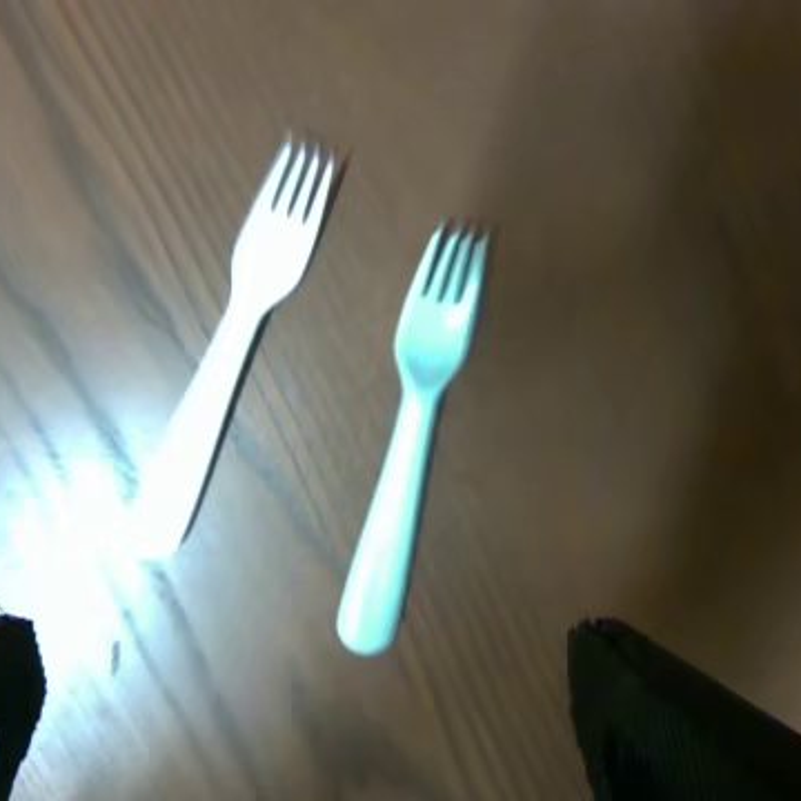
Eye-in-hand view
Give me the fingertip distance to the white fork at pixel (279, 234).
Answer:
0.197 metres
